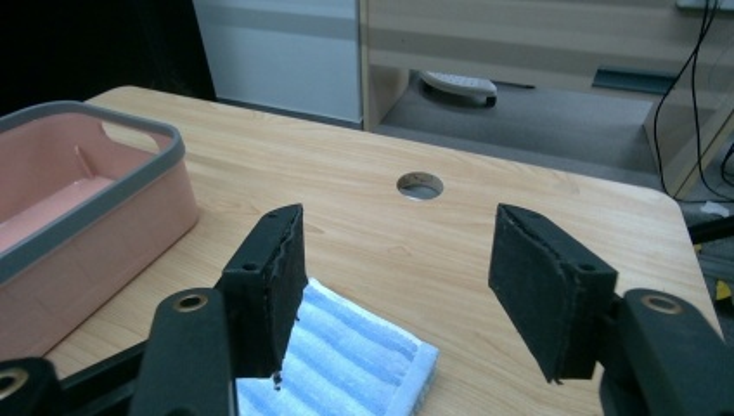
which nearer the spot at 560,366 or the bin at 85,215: the spot at 560,366
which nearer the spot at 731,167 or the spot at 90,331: the spot at 90,331
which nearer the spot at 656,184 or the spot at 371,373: the spot at 371,373
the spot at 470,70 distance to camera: 51.2 inches
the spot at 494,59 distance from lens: 49.2 inches
